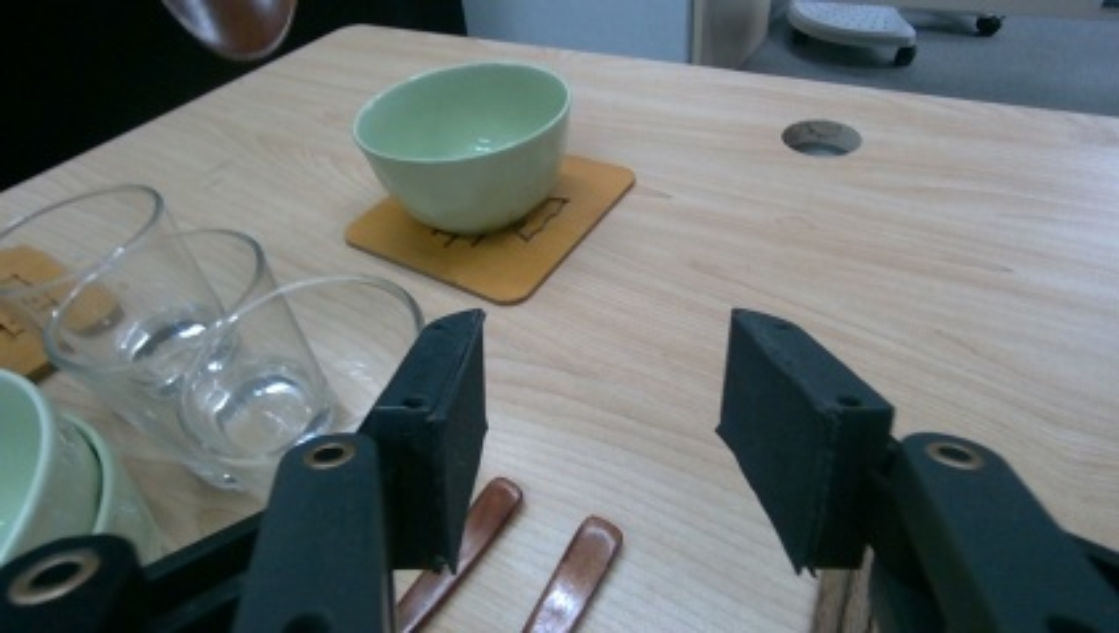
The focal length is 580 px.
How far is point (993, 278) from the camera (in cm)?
27.6
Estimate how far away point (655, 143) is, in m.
0.399
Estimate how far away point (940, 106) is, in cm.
39.3
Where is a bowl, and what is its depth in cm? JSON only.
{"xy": [460, 133], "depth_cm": 37.4}
